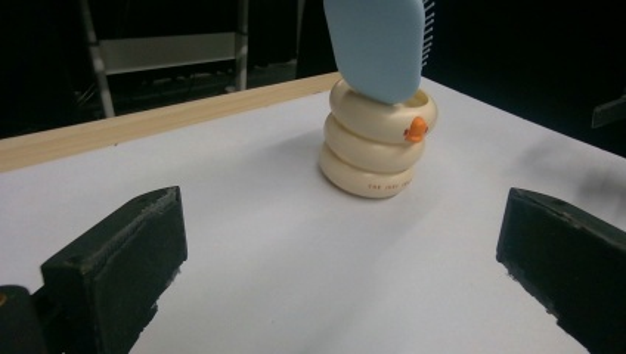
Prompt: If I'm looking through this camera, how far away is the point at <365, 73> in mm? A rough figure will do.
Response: Around 246 mm.

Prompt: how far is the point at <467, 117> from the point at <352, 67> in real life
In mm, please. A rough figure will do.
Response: Around 384 mm.

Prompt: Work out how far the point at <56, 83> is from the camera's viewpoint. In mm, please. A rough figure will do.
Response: Around 1141 mm.

